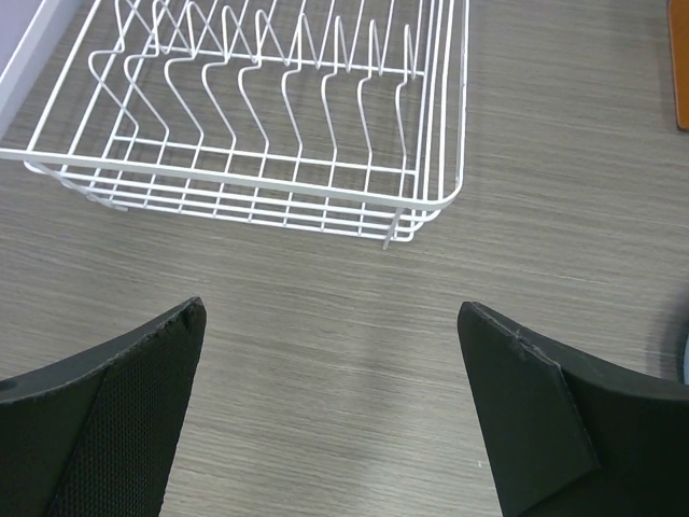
1. Work out which of the surface at (627,70) and the surface at (369,401) is closer to the camera.
surface at (369,401)
2. How far back from the lens is the surface at (88,265), in inches? Just the number.
13.7
3. Camera-to-surface at (48,421) range, in inches? Just the number.
2.7
4. What distance is the surface at (633,461) from the camera at, in inches? Just the number.
2.5
5. What's the camera's distance to the surface at (90,225), in inches? Just the number.
14.2
6. Please report the distance between the lens and the surface at (222,401). (Unit: inches) Just the number.
12.3
7. What's the as-the-crow-flies distance from the surface at (88,265) to the surface at (90,225), in inches? Just the number.
1.5
